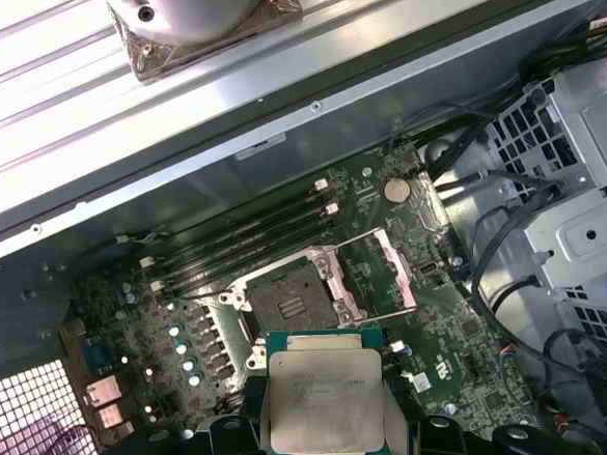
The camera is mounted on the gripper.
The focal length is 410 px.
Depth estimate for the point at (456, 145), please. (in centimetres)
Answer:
34.2 centimetres
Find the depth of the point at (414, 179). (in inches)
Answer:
13.1 inches
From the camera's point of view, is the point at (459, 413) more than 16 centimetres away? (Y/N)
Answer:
Y
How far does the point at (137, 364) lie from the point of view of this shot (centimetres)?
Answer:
32.2 centimetres
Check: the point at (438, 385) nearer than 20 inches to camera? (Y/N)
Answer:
Y
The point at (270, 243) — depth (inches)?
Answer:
12.9 inches
